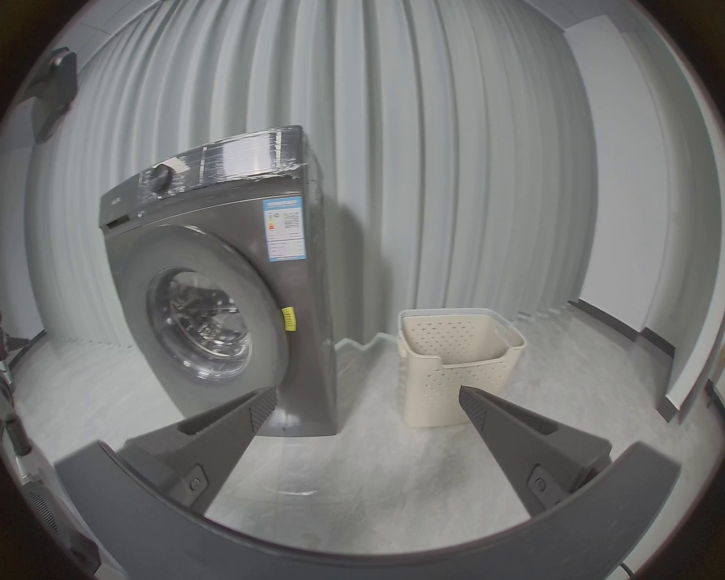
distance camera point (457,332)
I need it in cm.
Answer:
70.7 cm
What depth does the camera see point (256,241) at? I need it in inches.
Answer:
12.6 in
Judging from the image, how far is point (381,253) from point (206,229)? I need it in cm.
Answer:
75.8 cm
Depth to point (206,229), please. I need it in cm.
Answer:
29.8 cm
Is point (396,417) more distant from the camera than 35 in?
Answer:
no
